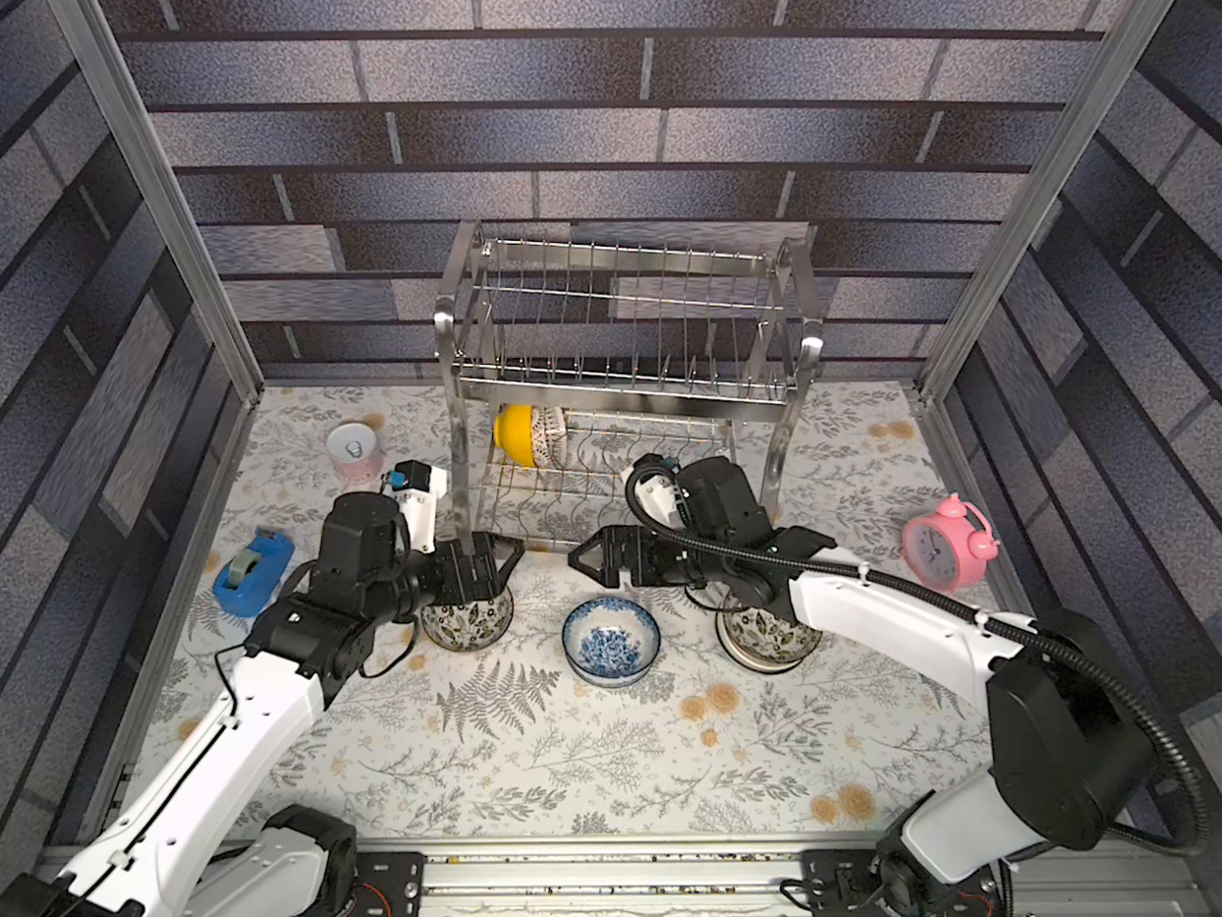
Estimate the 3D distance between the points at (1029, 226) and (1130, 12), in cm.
27.0
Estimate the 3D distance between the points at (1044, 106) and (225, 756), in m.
1.146
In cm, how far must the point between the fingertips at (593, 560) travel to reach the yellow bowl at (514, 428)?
26.3
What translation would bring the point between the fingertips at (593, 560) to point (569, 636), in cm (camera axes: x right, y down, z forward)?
-2.9, 9.9, 3.3
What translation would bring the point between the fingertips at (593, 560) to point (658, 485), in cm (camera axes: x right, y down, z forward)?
6.9, -9.3, -5.6
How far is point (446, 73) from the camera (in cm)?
88.0
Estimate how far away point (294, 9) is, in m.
0.821
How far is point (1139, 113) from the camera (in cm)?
83.2
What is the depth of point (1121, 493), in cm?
85.5
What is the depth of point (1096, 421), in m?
0.894
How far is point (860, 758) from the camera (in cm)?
84.6
